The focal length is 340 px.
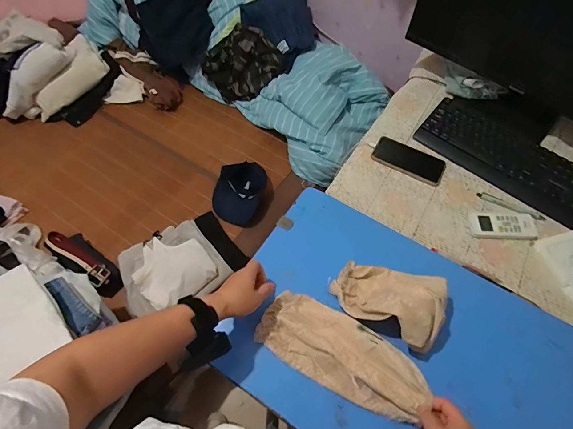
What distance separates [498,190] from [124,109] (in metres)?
1.302

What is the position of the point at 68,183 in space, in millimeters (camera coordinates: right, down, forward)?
(-708, -101, 1094)

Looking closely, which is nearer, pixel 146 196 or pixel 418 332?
pixel 418 332

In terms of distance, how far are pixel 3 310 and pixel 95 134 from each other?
885 millimetres

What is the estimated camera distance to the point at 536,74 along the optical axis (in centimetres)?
81.7

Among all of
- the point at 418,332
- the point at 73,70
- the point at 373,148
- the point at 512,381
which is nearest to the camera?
the point at 418,332

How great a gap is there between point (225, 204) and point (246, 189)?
84 mm

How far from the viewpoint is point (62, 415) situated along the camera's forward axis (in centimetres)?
27.7

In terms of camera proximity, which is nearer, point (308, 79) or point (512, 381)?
point (512, 381)

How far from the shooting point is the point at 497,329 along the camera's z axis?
2.011 feet

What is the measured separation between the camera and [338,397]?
1.734ft

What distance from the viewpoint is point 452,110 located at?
844mm

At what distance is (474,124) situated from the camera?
0.825 m

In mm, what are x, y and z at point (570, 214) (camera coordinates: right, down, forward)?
(602, 0, 714)

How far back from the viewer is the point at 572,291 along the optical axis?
64.1 cm

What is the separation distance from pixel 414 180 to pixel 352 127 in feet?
1.587

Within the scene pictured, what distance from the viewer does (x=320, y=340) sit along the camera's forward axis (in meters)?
0.537

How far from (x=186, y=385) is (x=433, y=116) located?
3.223 ft

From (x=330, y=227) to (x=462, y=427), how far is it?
39.3 cm

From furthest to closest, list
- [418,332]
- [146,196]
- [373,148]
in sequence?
[146,196] → [373,148] → [418,332]

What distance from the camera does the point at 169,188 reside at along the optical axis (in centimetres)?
113.8

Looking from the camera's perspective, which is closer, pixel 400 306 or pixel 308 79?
pixel 400 306

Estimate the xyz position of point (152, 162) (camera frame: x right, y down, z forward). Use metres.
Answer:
(-0.468, -0.183, 1.179)
